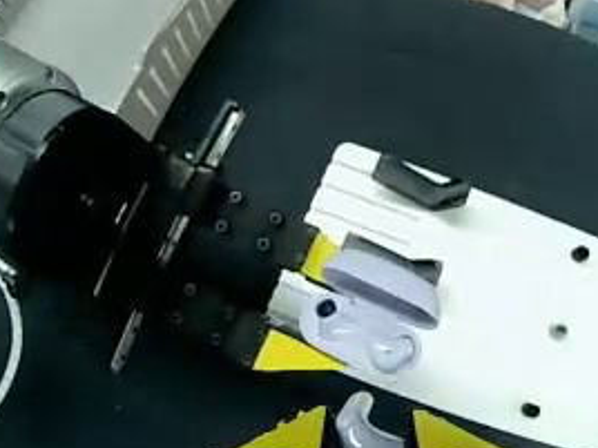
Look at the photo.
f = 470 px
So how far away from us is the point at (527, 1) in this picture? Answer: roughly 0.568 m
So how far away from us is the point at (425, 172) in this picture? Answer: roughly 0.349 m
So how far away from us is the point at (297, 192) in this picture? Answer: roughly 0.363 m
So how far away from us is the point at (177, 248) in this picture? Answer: roughly 0.204 m
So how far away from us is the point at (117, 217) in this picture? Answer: roughly 0.198 m
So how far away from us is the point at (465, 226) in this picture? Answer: roughly 0.326 m
